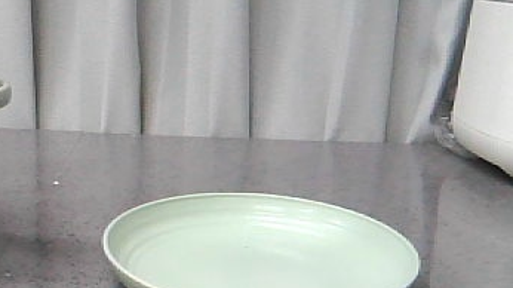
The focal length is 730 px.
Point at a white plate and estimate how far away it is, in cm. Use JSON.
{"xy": [254, 264], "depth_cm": 48.5}
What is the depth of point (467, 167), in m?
0.75
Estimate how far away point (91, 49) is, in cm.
84.6
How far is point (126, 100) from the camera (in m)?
0.85
